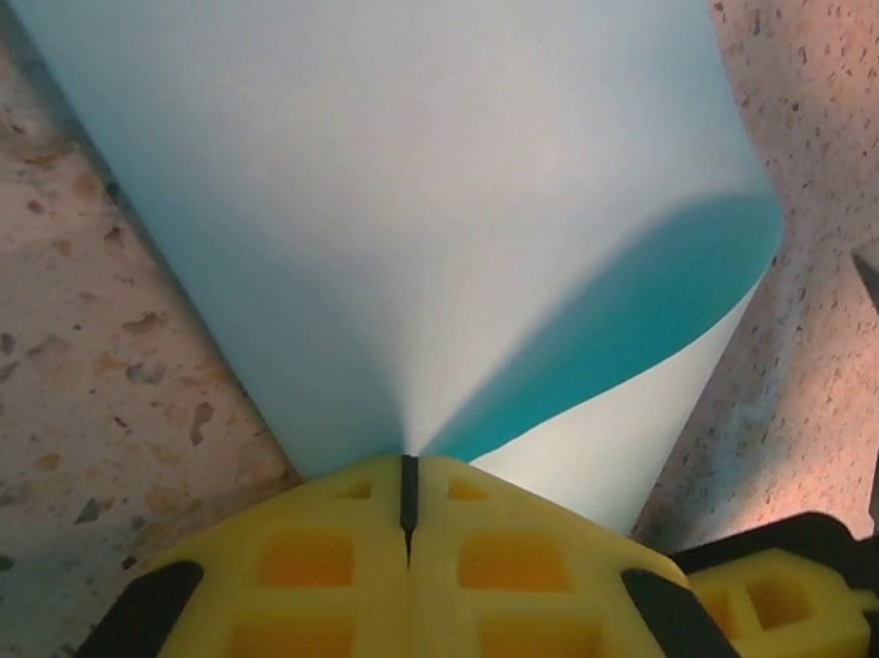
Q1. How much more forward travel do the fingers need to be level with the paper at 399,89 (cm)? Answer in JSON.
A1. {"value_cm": 1.1}

